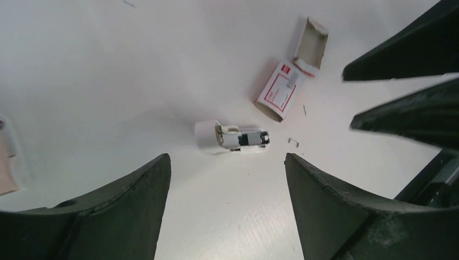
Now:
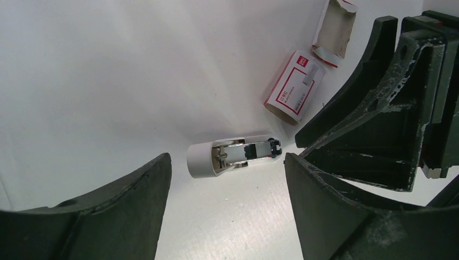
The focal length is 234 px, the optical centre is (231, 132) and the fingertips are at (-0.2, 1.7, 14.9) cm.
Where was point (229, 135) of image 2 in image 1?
[224, 124]
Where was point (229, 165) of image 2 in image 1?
[225, 148]
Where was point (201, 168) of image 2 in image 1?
[208, 139]
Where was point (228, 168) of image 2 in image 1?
[226, 149]
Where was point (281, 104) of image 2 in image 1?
[269, 102]
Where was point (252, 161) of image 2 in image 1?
[244, 148]
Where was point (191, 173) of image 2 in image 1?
[199, 145]
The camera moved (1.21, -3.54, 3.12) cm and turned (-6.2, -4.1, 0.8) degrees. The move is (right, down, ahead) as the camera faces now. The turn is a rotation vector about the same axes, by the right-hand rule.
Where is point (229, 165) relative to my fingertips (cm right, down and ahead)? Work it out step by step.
In image 1: (225, 148)
Lens distortion: small
Corrected for the turn = (225, 148) rotated by (6.2, 4.1, -0.8) degrees = (242, 123)
Shift in y = 123 - 165 = -42 px
Pixels from centre = 123 - 132 = -9 px
Depth = (focal length * move down - pixels from centre * move ahead) / shift = (234 * (-3.54) - (-9) * 3.12) / (-42) = (-828.36 - (-28.08)) / (-42) = -800.28 / (-42) = 19.1 cm
Right of the camera = (x - centre x) * depth / focal length = (229 - 231) * 19.1 / 234 = -0.2 cm
Down from the camera = (y - centre y) * depth / focal length = (165 - 132) * 19.1 / 234 = 2.7 cm
Offset = (right, down, depth) - fingertips = (-0.2, 2.7, 19.1) - (-0.2, 1.7, 14.9) = (0.0, 1.0, 4.2) cm
Would the fingertips close on that exact spot? no
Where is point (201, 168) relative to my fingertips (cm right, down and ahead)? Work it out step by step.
In image 1: (208, 139)
Lens distortion: small
Corrected for the turn = (208, 139) rotated by (6.2, 4.1, -0.8) degrees = (225, 114)
Shift in y = 114 - 168 = -54 px
Pixels from centre = 114 - 132 = -18 px
Depth = (focal length * move down - pixels from centre * move ahead) / shift = (234 * (-3.54) - (-18) * 3.12) / (-54) = (-828.36 - (-56.16)) / (-54) = -772.2 / (-54) = 14.3 cm
Right of the camera = (x - centre x) * depth / focal length = (201 - 231) * 14.3 / 234 = -1.8 cm
Down from the camera = (y - centre y) * depth / focal length = (168 - 132) * 14.3 / 234 = 2.2 cm
Offset = (right, down, depth) - fingertips = (-1.8, 2.2, 14.3) - (-0.2, 1.7, 14.9) = (-1.6, 0.5, -0.6) cm
Would the fingertips close on that exact spot? yes
